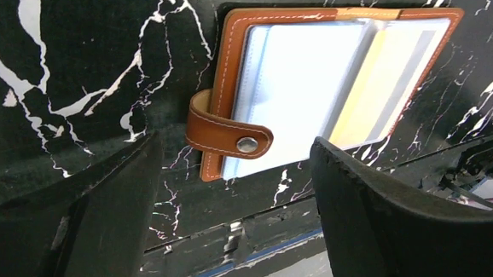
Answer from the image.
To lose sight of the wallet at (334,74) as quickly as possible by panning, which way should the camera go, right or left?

left

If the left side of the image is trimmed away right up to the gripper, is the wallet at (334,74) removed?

no

